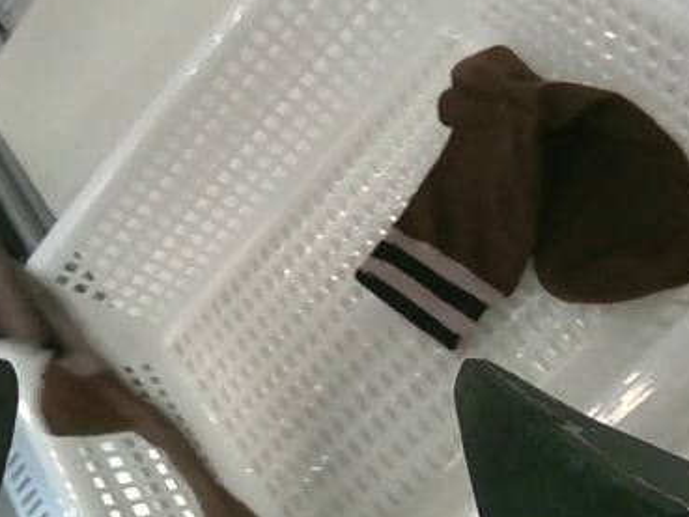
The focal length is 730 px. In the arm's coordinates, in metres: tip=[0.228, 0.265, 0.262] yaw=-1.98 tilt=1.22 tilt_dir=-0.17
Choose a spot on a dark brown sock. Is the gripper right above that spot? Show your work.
Dark brown sock: at (90, 404)
Going straight down, the gripper lands at: (522, 437)
Error right in the image ≈ -0.039 m
Error up in the image ≈ -0.004 m
Image right, in the arm's axes = (cos(yaw), sin(yaw)) = (cos(-1.98), sin(-1.98)) = (-0.398, -0.917)
Image up, in the arm's axes = (-sin(yaw), cos(yaw)) = (0.917, -0.398)
Move = error right * image right + error up * image up = -0.039 * (-0.398, -0.917) + (-0.004) * (0.917, -0.398) = (0.012, 0.037) m
Goal = tip + move = (0.228, 0.265) + (0.012, 0.037) = (0.240, 0.302) m
Length of the move = sqrt(0.012^2 + 0.037^2) = 0.039 m
Lined up (within 0.02 m)? 0.039 >= 0.02, so no
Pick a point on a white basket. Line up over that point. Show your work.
White basket: at (206, 254)
Going straight down, the gripper lands at: (522, 437)
Error right in the image ≈ -0.176 m
Error up in the image ≈ 0.117 m
Image right, in the arm's axes = (cos(yaw), sin(yaw)) = (cos(-1.98), sin(-1.98)) = (-0.398, -0.917)
Image up, in the arm's axes = (-sin(yaw), cos(yaw)) = (0.917, -0.398)
Move = error right * image right + error up * image up = -0.176 * (-0.398, -0.917) + 0.117 * (0.917, -0.398) = (0.177, 0.115) m
Goal = tip + move = (0.228, 0.265) + (0.177, 0.115) = (0.405, 0.380) m
Length of the move = sqrt(0.177^2 + 0.115^2) = 0.211 m
Lined up already (within 0.02 m)? 0.211 >= 0.02, so no
